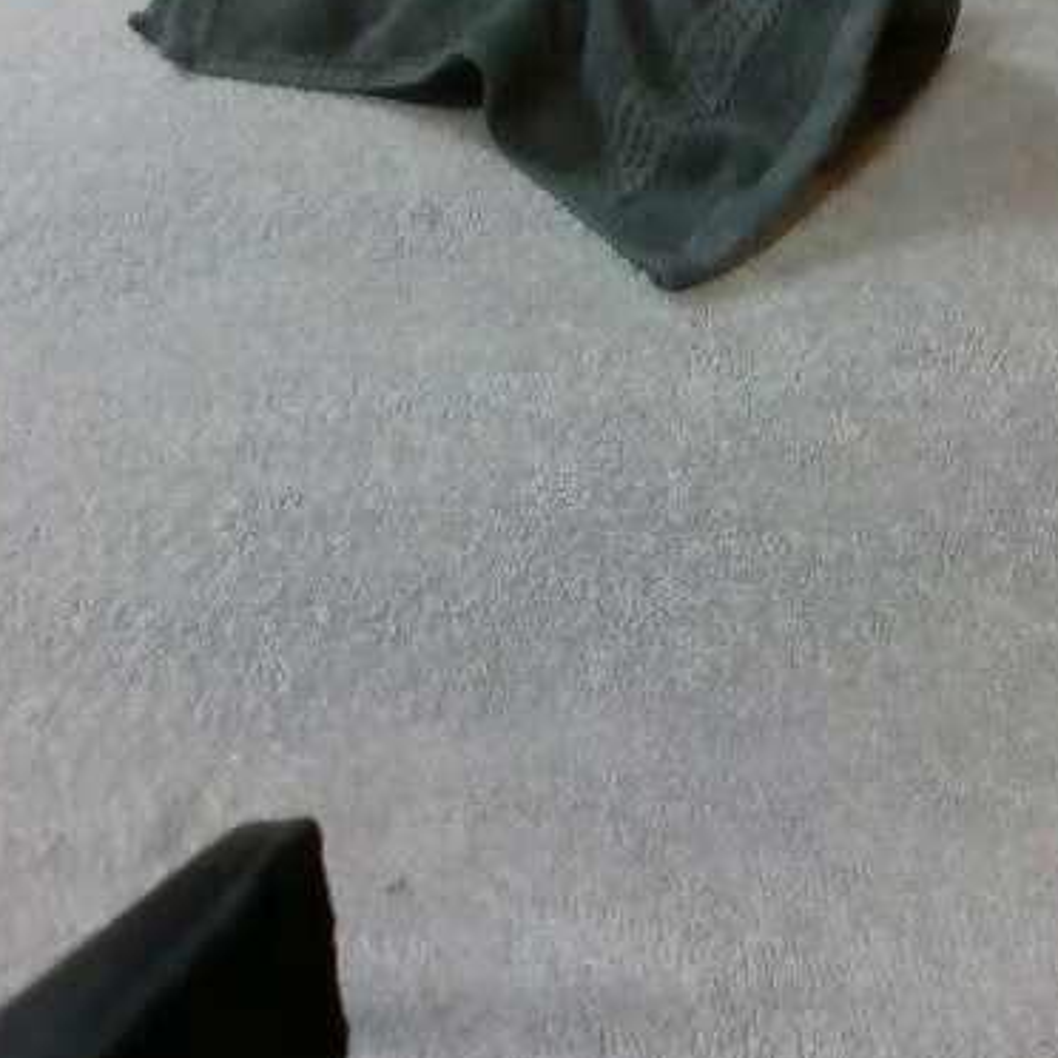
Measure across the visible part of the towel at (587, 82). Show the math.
True span ~ 22.2 cm
Edges: (222, 75), (915, 90)
Apparent span = sqrt((915 - 222)**2 + (90 - 75)**2) = 693 px
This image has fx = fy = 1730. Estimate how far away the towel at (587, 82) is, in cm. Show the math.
Distance from the camera = focal length * true span / apparent span = 1730 * 22.2 / 693 = 55.4 cm
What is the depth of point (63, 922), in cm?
34.0
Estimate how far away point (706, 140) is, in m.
0.497
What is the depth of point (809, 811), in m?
0.350
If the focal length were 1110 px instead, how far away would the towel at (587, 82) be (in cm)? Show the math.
Distance from the camera = focal length * true span / apparent span = 1110 * 22.2 / 693 = 35.6 cm
